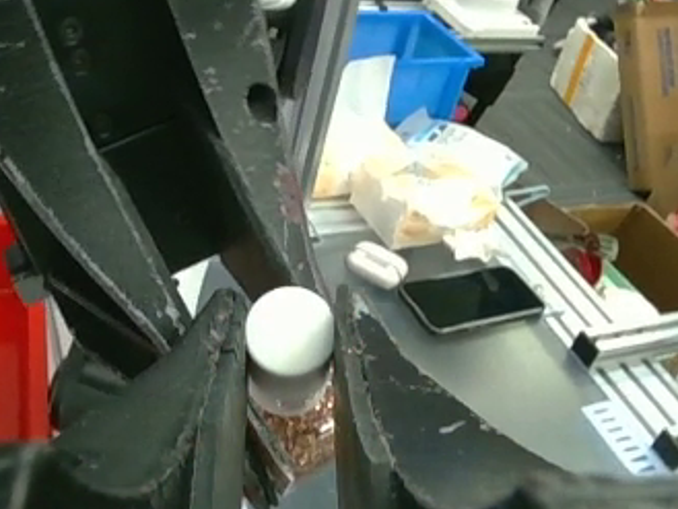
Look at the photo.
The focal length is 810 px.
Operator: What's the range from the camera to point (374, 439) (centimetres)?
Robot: Roughly 8.2 centimetres.
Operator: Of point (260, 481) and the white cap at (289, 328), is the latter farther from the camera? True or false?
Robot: False
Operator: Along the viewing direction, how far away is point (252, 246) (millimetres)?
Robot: 181 millimetres.
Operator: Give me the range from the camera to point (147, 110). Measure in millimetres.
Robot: The camera is 189 millimetres from point (147, 110).
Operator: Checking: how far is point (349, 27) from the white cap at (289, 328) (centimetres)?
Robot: Straight line: 66.9 centimetres.
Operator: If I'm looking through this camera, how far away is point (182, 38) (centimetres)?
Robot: Around 16.4 centimetres.
